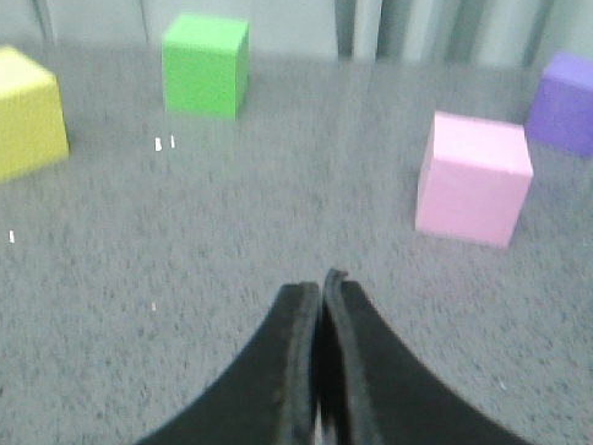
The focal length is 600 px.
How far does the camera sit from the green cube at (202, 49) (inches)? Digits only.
18.9

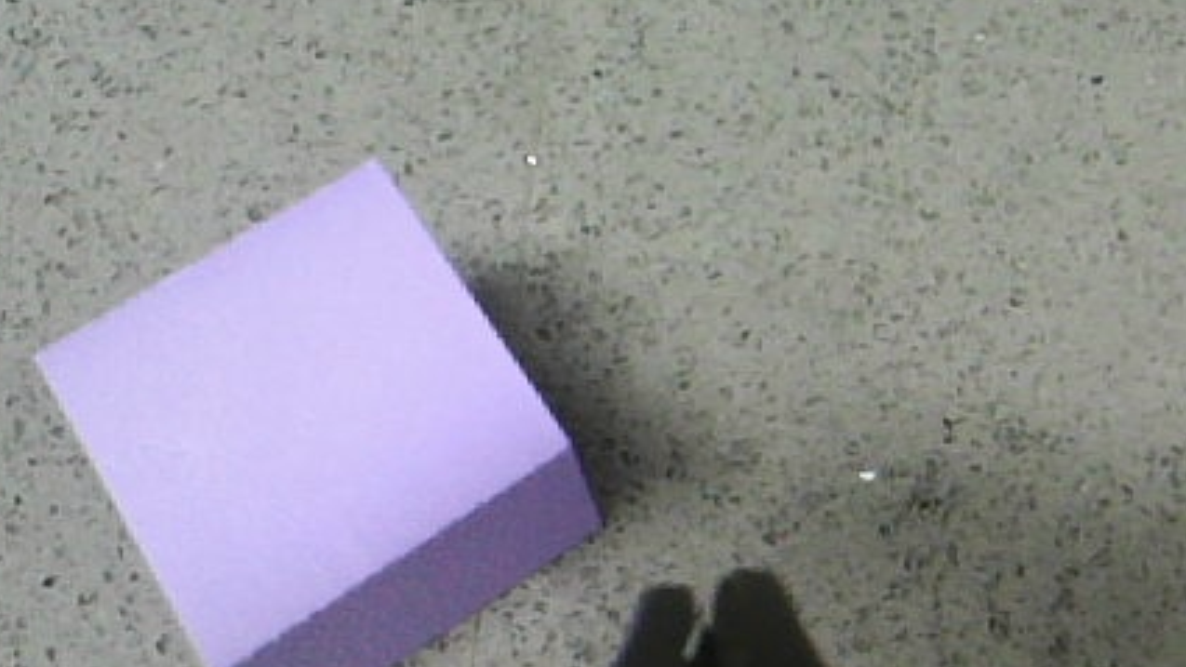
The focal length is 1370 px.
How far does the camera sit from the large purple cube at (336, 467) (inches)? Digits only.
8.2

